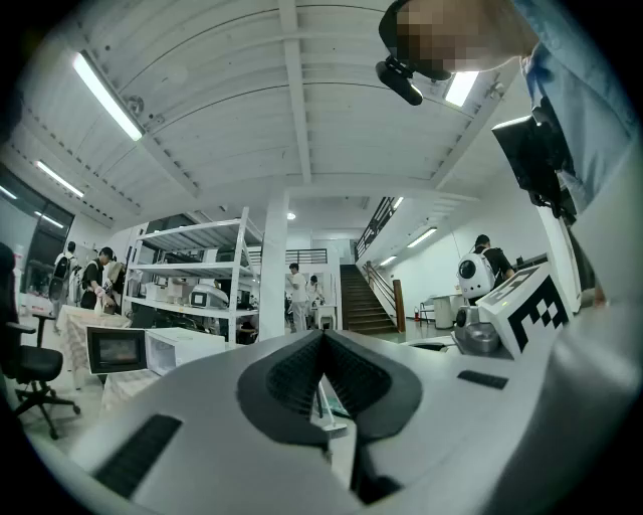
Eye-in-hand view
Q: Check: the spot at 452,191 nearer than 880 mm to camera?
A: No
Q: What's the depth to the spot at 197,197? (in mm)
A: Around 2015 mm
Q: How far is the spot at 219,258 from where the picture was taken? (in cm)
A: Around 139.7 cm
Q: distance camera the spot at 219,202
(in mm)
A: Around 2049 mm
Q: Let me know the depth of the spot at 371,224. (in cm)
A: Around 529.1 cm
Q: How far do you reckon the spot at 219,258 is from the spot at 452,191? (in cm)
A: Around 346.6 cm
